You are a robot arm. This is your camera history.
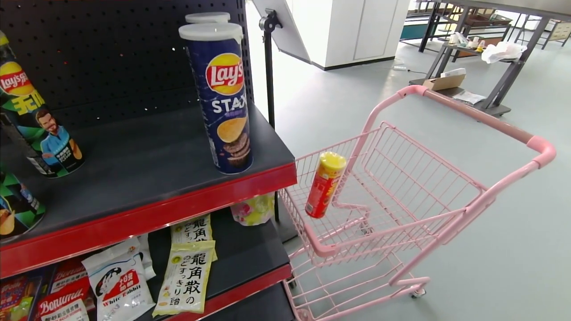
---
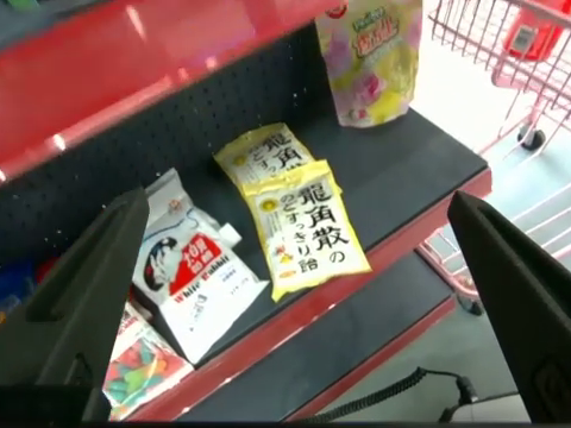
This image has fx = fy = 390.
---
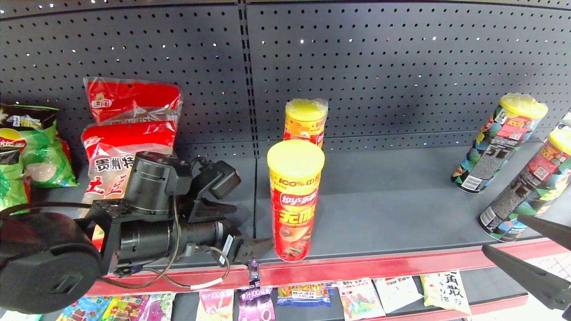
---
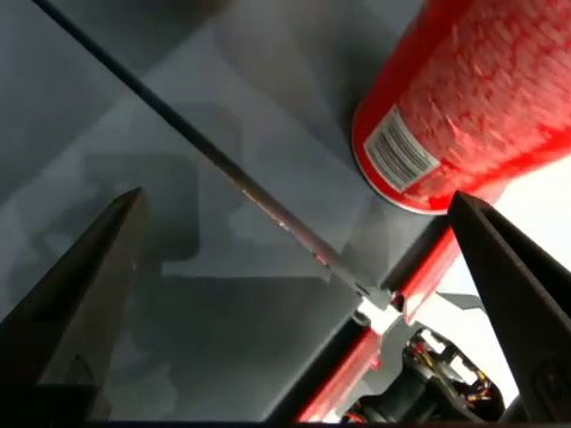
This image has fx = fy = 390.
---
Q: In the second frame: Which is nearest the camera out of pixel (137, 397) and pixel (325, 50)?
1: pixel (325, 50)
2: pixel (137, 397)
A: 2: pixel (137, 397)
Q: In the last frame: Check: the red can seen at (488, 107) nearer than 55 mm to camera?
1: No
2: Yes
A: 1: No
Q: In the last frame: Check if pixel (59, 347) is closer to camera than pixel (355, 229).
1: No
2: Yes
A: 2: Yes
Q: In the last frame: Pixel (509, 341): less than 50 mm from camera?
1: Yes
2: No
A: 2: No
